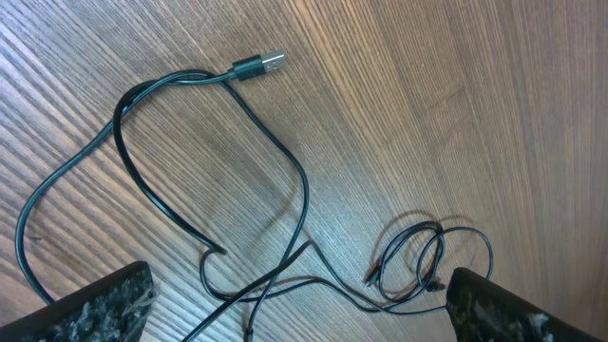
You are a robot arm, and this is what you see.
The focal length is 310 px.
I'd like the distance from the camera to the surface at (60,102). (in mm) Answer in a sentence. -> In camera coordinates, the surface at (60,102) has a depth of 157 millimeters.
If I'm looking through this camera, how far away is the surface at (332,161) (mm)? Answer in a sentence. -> The picture puts the surface at (332,161) at a depth of 233 millimeters.
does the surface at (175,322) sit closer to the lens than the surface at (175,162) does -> nope
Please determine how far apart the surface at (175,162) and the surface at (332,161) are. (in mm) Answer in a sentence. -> The distance separating the surface at (175,162) and the surface at (332,161) is roughly 110 millimeters.
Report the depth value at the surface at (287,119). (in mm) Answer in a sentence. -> Measured from the camera, the surface at (287,119) is 207 millimeters away.
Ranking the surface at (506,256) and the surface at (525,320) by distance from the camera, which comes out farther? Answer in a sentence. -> As for the surface at (506,256) and the surface at (525,320), the farther away is the surface at (506,256).
